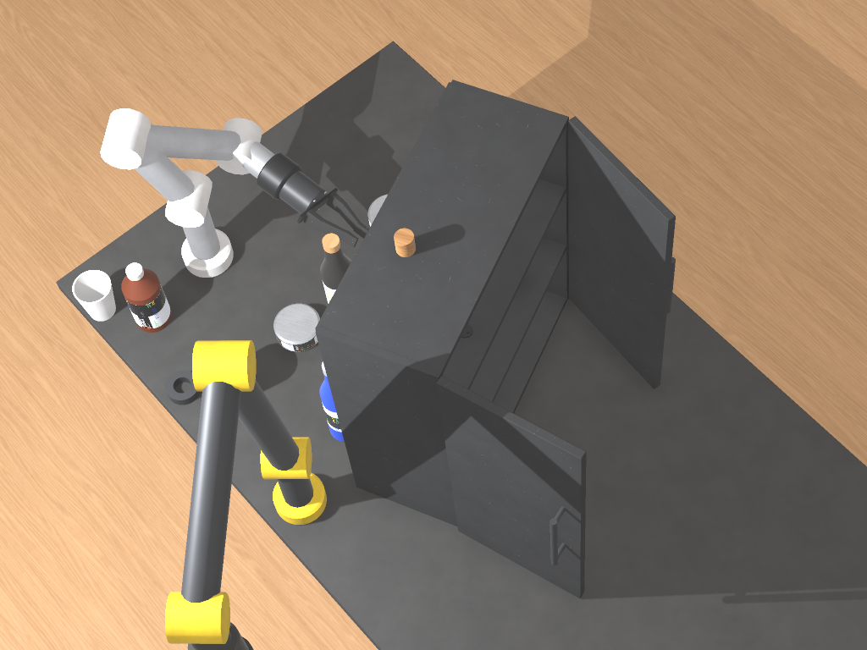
For a two-finger grasp, how wide is the bottle at column 146, row 299? Roughly is fine. Answer: About 7 centimeters
How far into the scene is the bottle at column 146, row 299, counting from the camera? Roughly is fine. Answer: About 309 centimeters
The roll of tape at column 175, row 382 and the cylinder at column 405, row 242: which is further from the camera? Answer: The roll of tape
